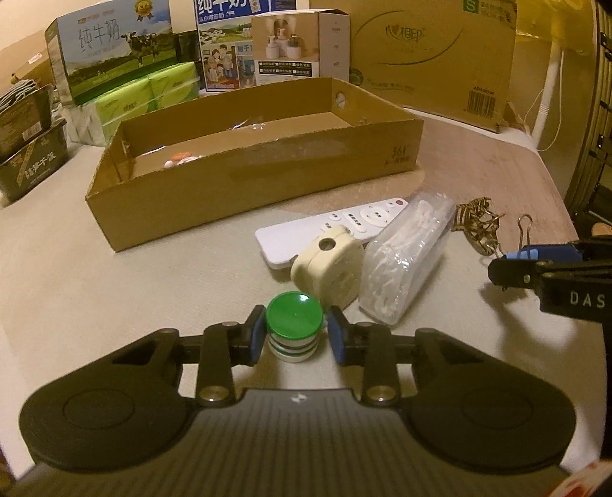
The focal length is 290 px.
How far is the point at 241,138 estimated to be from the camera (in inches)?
14.53

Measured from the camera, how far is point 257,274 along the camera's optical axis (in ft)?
0.67

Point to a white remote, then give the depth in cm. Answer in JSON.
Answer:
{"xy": [293, 237], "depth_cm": 20.0}

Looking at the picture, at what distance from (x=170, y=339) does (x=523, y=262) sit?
0.18 m

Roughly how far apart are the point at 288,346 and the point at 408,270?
7.2cm

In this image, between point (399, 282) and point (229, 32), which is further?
point (229, 32)

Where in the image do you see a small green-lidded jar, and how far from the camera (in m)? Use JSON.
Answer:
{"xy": [293, 329], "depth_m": 0.133}

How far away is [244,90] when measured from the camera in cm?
36.1

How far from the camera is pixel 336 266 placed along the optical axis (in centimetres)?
15.1

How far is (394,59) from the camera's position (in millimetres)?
423

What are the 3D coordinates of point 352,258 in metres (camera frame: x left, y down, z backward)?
(-0.030, 0.009, -0.159)

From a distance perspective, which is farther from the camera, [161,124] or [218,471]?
[161,124]

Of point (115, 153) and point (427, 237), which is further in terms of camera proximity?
point (115, 153)

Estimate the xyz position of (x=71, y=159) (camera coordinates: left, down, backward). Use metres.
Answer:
(0.444, -0.162, -0.407)

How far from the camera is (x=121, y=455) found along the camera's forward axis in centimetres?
3.4

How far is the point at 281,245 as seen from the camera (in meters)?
0.19

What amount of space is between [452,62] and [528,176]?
24.0 centimetres

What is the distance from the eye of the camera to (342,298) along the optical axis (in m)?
0.17

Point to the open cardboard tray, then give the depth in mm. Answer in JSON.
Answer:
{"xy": [268, 176], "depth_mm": 237}

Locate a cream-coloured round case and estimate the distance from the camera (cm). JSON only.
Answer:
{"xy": [329, 268], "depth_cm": 14.9}

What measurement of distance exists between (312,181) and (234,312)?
0.460 ft
